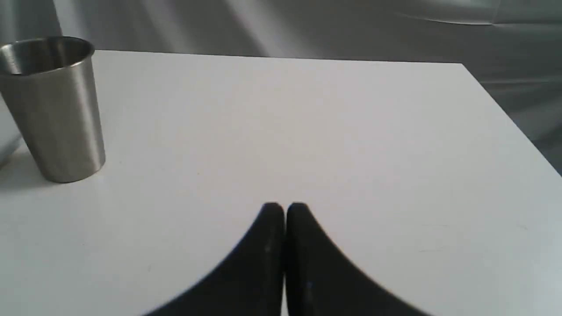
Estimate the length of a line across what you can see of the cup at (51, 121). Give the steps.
Actual size: about 14.1 cm
Edge pixels: (43, 37), (58, 182)
Size in the image = sqrt((58 - 43)^2 + (182 - 37)^2) = 146 px
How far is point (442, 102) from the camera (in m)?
0.603
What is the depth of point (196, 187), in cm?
39.3
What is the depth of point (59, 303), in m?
0.277
